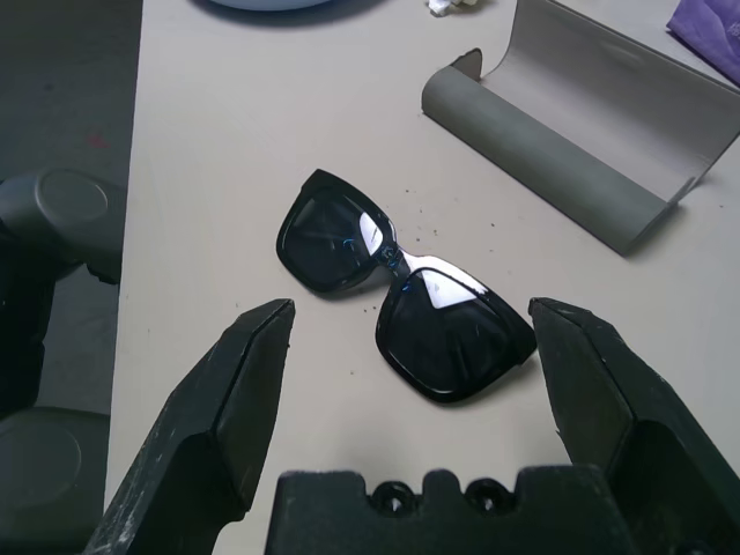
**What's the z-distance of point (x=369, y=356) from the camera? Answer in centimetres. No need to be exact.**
Somewhere near 20 centimetres.

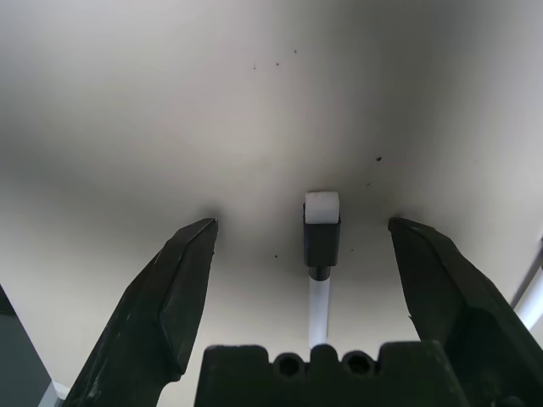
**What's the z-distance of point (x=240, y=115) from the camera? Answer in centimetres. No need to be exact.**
Somewhere near 11 centimetres.

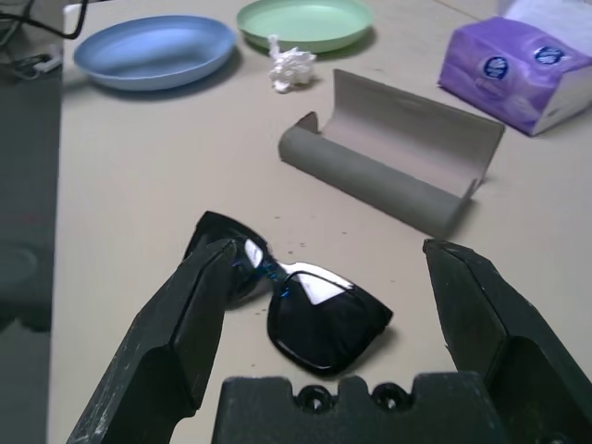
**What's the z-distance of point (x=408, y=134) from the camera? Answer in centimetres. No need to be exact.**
Somewhere near 32 centimetres.

